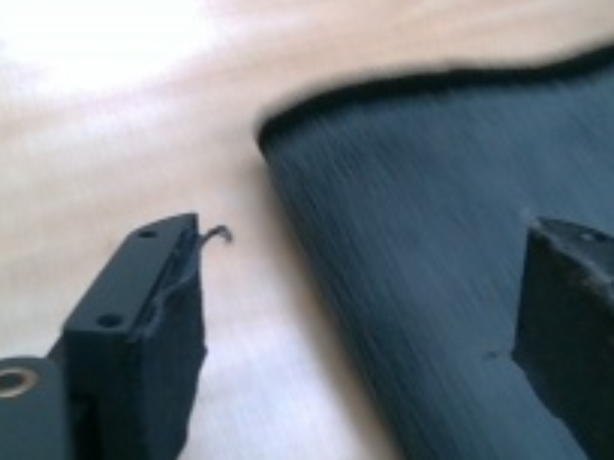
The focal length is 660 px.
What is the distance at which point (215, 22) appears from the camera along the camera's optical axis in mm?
192

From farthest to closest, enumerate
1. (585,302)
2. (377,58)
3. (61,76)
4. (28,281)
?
(377,58) > (61,76) > (28,281) > (585,302)

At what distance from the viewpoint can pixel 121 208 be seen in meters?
0.15

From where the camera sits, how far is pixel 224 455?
0.13 metres

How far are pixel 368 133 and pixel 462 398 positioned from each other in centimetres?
7.3

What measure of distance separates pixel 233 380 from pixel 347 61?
0.342ft

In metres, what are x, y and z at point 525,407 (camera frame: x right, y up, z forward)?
(0.042, -0.034, 0.126)

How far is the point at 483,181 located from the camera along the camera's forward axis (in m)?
0.17

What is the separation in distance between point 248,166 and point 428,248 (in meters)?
0.05

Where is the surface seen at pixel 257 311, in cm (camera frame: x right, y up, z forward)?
(-1.1, -1.8, 14.4)

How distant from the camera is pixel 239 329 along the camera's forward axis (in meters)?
0.14

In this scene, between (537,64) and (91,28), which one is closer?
(91,28)

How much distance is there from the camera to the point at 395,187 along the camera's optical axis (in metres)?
0.16

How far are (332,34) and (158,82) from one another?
5.7cm

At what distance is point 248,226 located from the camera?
156 millimetres

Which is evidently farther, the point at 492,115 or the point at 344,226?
the point at 492,115

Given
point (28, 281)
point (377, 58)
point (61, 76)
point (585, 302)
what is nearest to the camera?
point (585, 302)

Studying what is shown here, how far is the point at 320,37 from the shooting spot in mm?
197

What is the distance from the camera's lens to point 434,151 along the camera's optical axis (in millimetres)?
173

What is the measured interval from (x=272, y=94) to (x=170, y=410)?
0.12m

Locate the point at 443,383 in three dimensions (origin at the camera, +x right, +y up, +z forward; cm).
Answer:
(2.8, -3.2, 13.5)

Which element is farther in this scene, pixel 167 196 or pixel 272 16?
pixel 272 16

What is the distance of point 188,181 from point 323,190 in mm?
33
